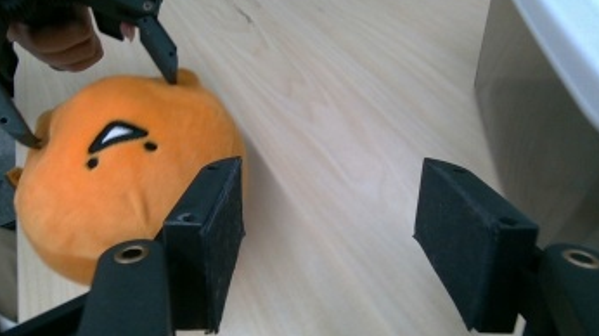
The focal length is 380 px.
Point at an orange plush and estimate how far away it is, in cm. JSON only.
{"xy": [132, 135], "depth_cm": 17.8}
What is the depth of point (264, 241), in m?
0.249
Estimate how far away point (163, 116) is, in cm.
19.3
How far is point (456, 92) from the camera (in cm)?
32.9
